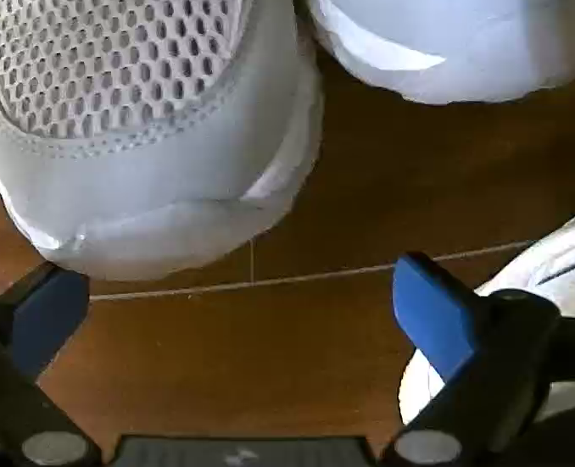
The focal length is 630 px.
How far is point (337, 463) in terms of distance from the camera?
0.064 m

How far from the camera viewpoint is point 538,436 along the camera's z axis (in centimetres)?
6.6

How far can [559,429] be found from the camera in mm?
67

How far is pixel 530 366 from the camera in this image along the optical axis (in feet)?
0.279

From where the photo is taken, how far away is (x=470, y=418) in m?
0.072
